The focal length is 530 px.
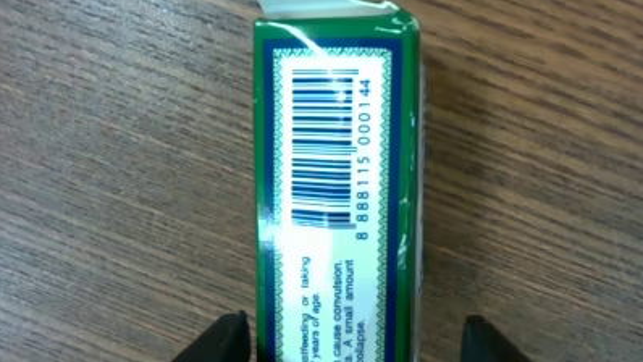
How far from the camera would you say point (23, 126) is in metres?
0.122

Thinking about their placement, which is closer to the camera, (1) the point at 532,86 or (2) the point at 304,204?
(2) the point at 304,204

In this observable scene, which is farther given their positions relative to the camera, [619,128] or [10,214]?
[10,214]

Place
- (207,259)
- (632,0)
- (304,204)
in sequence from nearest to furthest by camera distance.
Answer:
(304,204)
(632,0)
(207,259)

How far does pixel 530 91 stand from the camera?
0.341 feet

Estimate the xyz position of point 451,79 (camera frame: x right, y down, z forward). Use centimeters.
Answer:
(2.7, -2.1, 10.6)

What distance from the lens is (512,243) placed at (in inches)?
4.28

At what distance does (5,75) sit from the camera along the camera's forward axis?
0.398ft

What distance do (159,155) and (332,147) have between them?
56 millimetres

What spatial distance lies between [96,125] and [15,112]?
0.77 inches

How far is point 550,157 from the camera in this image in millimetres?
105

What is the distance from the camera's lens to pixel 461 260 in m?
0.111

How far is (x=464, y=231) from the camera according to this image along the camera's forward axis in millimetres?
110

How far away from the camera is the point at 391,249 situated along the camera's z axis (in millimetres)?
78

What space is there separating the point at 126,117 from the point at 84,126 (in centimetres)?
1.0

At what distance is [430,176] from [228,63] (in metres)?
0.050

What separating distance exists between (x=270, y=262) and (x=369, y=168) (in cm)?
2.1

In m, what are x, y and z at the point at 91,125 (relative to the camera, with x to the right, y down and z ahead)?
(-0.051, -0.013, 0.120)

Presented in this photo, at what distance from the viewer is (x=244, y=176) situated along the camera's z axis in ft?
0.380

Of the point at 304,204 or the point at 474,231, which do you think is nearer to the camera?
the point at 304,204

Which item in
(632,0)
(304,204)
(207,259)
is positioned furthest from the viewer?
(207,259)

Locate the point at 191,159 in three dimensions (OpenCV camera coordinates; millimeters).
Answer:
(-28, -5, 117)

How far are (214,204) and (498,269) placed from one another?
0.063 metres
